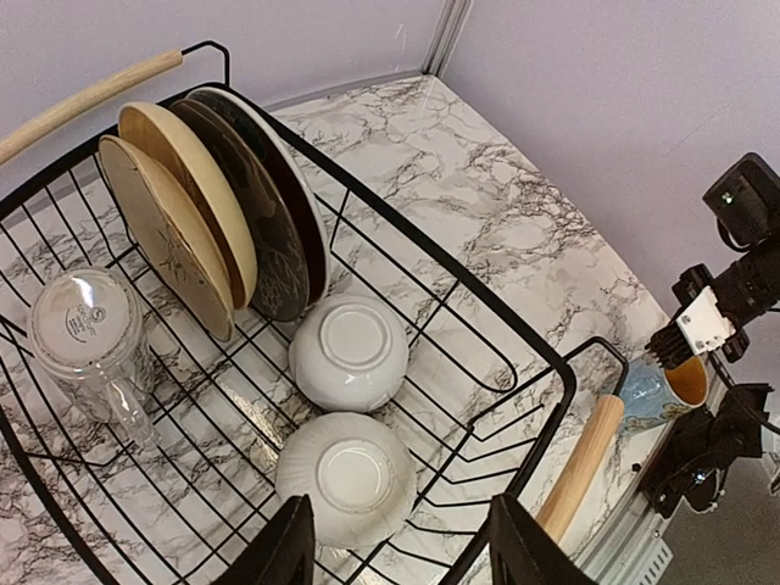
[request] In the camera image, does the mug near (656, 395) fail to be on the gripper's right?
[reply] no
[request] Where would you grab the mug, its right or left side, to pull it in toward the middle of the image?
[reply] left
